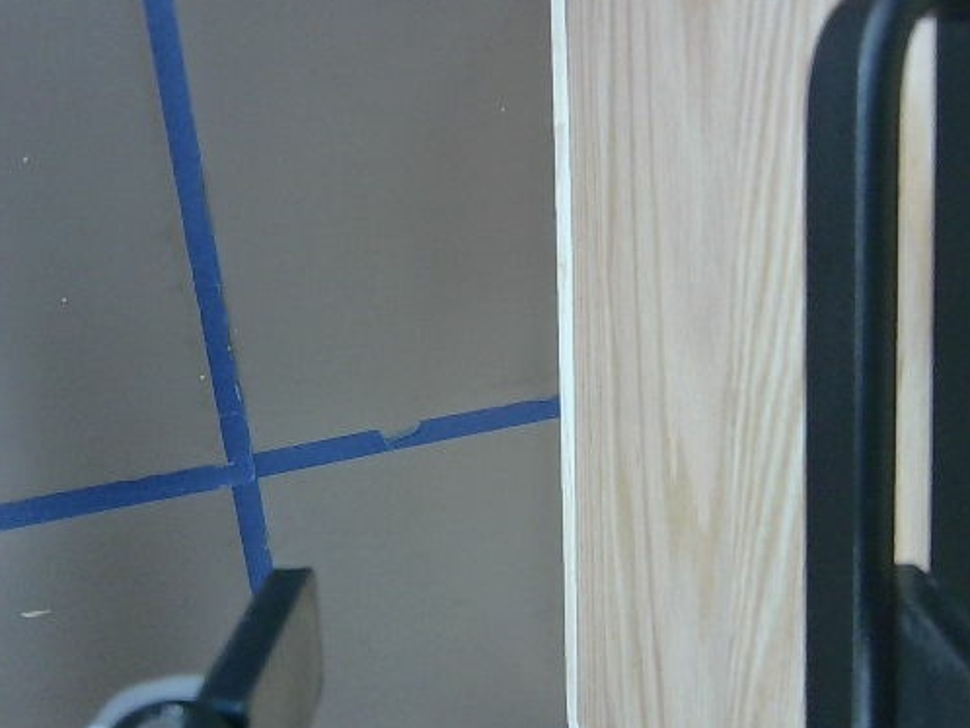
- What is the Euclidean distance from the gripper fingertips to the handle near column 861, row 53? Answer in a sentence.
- From the end effector fingertips to the handle near column 861, row 53 it is 3.8 inches.
